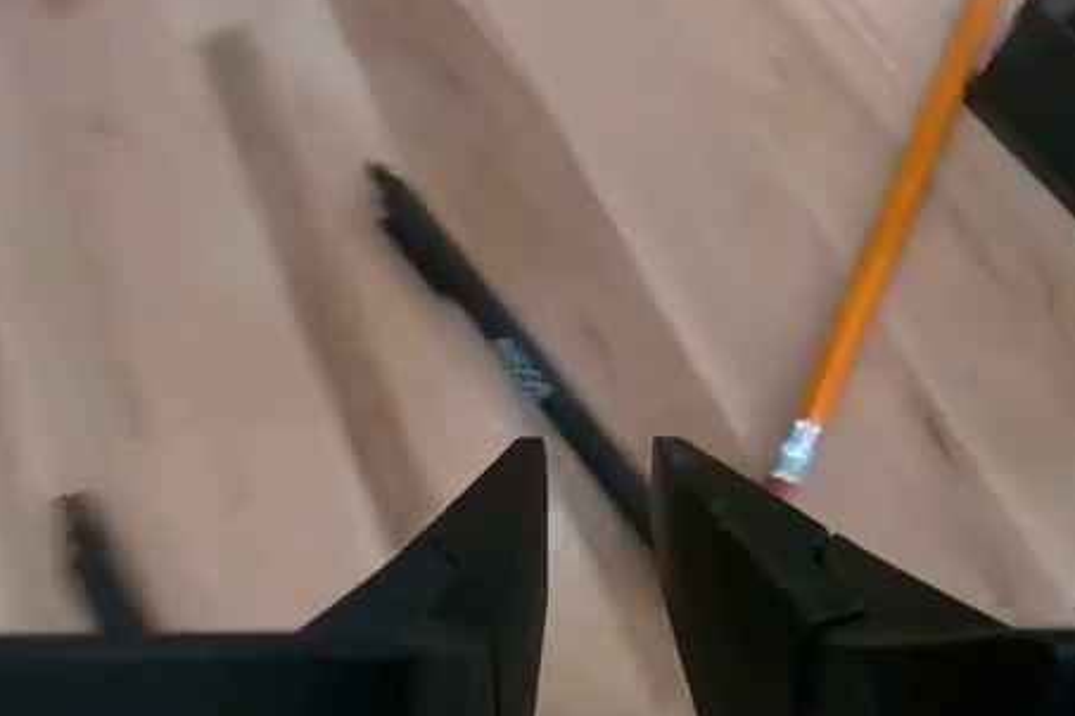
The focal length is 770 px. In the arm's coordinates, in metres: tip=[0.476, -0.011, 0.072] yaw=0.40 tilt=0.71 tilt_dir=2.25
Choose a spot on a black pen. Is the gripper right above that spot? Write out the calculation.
Black pen: pixel (430, 250)
Going straight down, the gripper lands at: (657, 513)
Offset right in the image ≈ -0.055 m
Offset up in the image ≈ 0.068 m
Image right, in the arm's axes = (cos(yaw), sin(yaw)) = (cos(0.40), sin(0.40)) = (0.921, 0.389)
Image up, in the arm's axes = (-sin(yaw), cos(yaw)) = (-0.389, 0.921)
Move = offset right · image right + offset up · image up = -0.055 · (0.921, 0.389) + 0.068 · (-0.389, 0.921) = (-0.077, 0.041) m
New position = tip + move = (0.476, -0.011) + (-0.077, 0.041) = (0.399, 0.030) m
Length of the move = √((-0.077)² + 0.041²) = 0.087 m
Lined up (within 0.02 m)? 0.087 ≥ 0.02, so no
